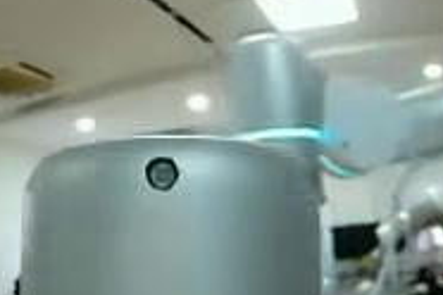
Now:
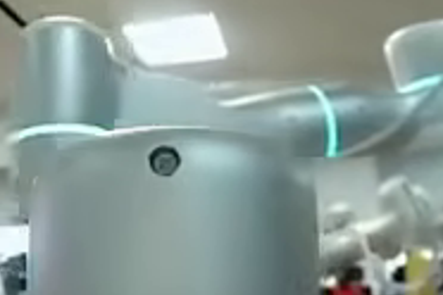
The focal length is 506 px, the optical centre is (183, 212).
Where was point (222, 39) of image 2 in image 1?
[354, 2]
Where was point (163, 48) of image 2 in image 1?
[295, 13]
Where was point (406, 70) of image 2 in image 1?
out of view
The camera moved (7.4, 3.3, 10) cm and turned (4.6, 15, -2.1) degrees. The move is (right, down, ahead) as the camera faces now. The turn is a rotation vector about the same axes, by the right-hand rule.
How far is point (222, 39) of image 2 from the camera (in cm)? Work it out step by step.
Same point in image 1: (354, 2)
Lens distortion: too large to triangulate
Depth ≈ 334.5 cm
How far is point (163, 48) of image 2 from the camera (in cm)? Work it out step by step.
Same point in image 1: (295, 13)
Lens distortion: too large to triangulate
Depth ≈ 341.9 cm
